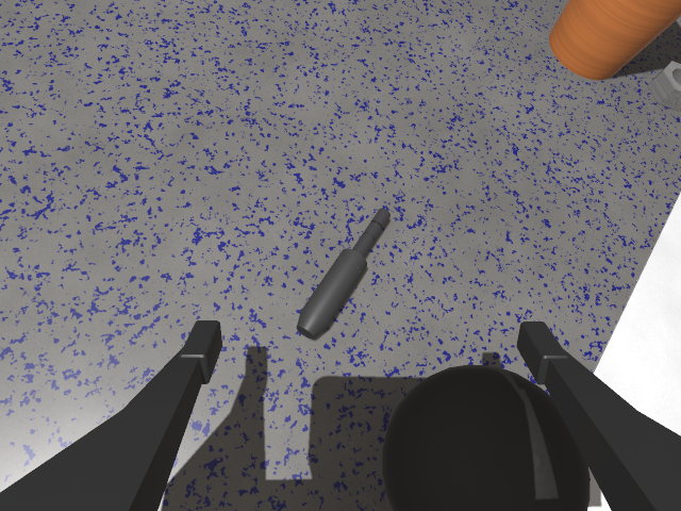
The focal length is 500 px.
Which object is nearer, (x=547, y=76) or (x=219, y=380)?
(x=219, y=380)

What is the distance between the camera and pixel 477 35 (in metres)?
0.312

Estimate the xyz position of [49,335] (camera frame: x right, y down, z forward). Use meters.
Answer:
(-0.111, 0.031, 0.189)

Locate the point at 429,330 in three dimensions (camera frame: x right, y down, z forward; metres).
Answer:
(0.040, 0.034, 0.222)

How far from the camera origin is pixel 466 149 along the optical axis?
271 mm

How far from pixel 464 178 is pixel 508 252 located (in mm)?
46

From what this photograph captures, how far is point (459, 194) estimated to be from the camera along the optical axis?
25.7cm

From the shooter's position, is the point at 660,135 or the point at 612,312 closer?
the point at 612,312

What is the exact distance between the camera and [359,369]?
0.208 meters

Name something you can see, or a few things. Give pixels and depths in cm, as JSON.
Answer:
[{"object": "plug", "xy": [338, 281], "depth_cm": 20.8}, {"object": "ball", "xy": [481, 446], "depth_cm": 14.1}, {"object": "nut", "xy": [667, 86], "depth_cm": 31.2}]

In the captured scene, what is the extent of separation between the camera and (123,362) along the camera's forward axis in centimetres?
19.0

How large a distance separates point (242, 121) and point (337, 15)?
100mm

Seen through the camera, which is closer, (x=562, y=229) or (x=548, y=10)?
(x=562, y=229)

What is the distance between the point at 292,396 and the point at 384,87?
6.89 inches

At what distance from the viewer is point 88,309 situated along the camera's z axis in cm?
19.6

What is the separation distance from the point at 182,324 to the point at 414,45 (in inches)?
8.29

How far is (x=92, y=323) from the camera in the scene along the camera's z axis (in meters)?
0.194

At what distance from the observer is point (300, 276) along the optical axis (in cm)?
22.0
